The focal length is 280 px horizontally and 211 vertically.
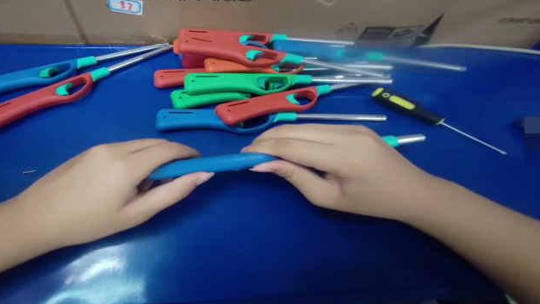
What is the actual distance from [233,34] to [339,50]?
6.08 inches

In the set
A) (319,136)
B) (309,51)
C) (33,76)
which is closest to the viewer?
(319,136)

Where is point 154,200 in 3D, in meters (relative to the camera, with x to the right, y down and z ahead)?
(-0.080, 0.045, 0.192)

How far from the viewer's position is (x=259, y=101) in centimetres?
30.3

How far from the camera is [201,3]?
300mm

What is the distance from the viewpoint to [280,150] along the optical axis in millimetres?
212

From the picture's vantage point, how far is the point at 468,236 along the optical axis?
0.791 ft

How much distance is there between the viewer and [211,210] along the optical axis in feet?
0.79

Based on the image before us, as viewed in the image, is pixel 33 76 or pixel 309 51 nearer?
pixel 33 76

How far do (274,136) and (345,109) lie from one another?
166mm

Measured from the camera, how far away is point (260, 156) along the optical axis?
226mm

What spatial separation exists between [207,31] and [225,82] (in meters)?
0.12

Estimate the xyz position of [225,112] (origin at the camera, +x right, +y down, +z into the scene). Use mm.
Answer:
(-44, -53, 278)

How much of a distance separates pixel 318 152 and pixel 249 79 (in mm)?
165

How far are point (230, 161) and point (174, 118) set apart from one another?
0.350 feet

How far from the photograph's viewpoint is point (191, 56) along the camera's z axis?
0.33 metres

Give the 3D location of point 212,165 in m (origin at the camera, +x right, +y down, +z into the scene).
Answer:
(-0.044, 0.014, 0.216)

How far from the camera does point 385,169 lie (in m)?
0.21

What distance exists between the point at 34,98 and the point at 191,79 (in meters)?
0.18

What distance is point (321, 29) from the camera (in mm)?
394

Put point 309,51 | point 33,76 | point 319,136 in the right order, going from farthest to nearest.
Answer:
point 309,51
point 33,76
point 319,136
